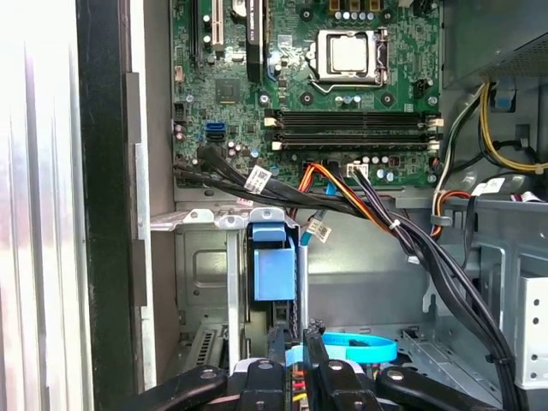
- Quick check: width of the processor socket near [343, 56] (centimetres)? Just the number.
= 4.7
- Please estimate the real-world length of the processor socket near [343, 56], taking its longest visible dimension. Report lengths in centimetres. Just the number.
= 7.4
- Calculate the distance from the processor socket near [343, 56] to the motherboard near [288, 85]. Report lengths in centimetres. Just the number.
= 5.6
